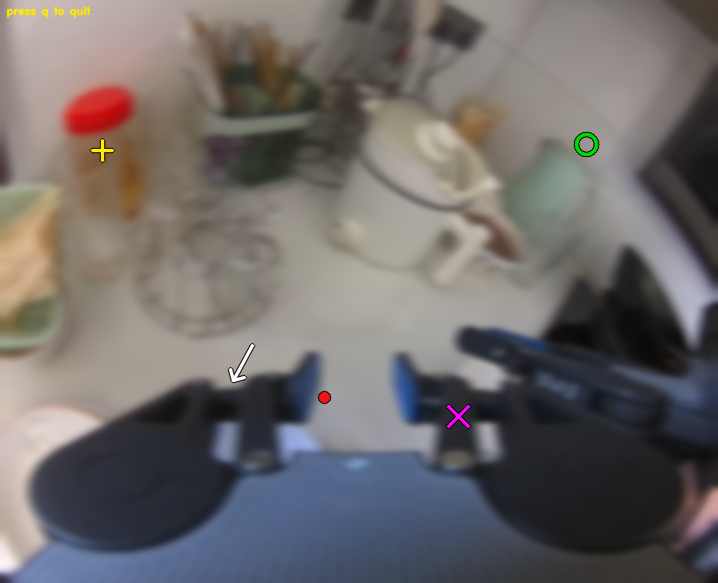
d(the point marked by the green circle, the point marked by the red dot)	892 millimeters
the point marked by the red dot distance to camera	343 millimeters
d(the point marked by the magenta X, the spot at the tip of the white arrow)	291 millimeters
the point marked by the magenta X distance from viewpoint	77 millimeters
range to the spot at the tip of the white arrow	317 millimeters
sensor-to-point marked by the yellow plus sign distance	264 millimeters
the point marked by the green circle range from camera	698 millimeters
